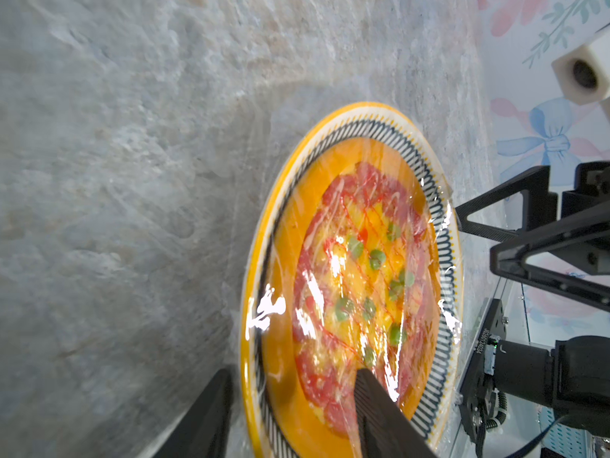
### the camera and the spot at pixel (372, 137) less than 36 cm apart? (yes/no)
yes

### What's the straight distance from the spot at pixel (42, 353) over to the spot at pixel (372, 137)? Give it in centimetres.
Roughly 17 cm in a straight line.

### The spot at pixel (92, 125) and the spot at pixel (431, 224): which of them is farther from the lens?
The spot at pixel (431, 224) is deeper.

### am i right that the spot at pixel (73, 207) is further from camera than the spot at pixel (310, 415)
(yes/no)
no

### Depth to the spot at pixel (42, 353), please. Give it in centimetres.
I'd say 7 cm.

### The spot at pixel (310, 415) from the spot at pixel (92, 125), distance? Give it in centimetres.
Close to 14 cm.

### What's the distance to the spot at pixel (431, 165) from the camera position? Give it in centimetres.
Estimated at 19 cm.

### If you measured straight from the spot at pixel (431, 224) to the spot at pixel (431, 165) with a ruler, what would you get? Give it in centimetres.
Best guess: 4 cm.

